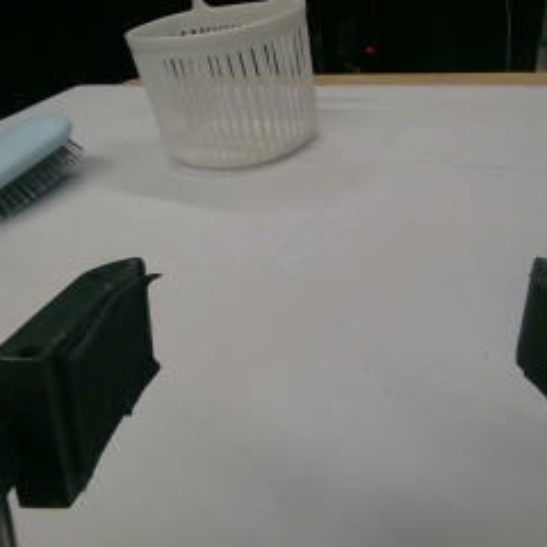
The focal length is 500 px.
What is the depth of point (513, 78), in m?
0.473
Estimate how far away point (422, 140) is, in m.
0.349
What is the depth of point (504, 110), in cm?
36.9
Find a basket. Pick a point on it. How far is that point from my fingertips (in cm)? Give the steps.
Where the fingertips would meet: pixel (334, 302), depth ≈ 11.2 cm
Basket: pixel (224, 64), depth ≈ 31.0 cm
Forward = object depth − fingertip depth = 31.0 − 11.2 = 19.8 cm
Right of the fingertips ≈ -5.3 cm
Down from the fingertips ≈ -13.7 cm
Straight-line distance = √(forward² + right² + down²) = √(19.8² + (-5.3)² + (-13.7)²) = 24.7 cm
